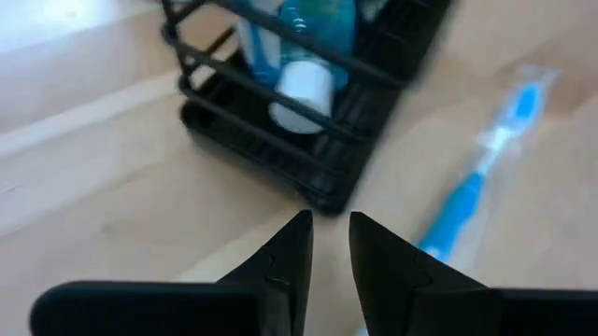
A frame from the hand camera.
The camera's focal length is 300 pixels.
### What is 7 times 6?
It's 42

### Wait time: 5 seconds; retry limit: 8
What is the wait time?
5 seconds

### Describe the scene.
A black rack holding a clear bluish bottle with a white cap stands on a light wood-like surface. To its right lies a long, thin blue item that seems to be in clear wrapping. The dark gripper fingers show at the bottom, and the picture is somewhat blurry.

### between the point @ (279, 148) and pixel (485, 105) which is further from camera
Reply in plain English.
Between the point @ (279, 148) and pixel (485, 105), the greater distance from the camera belongs to pixel (485, 105).

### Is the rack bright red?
No, the rack is black.

### Report the depth value at the point @ (472, 190). Reply in plain English.
The point @ (472, 190) appears at a camera distance of 13.9 centimeters.

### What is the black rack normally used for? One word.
Storage

### What's the distance to the white cap @ (304, 89) from the camera position? Reply in plain English.
The photo places the white cap @ (304, 89) at a depth of 11.1 centimeters.

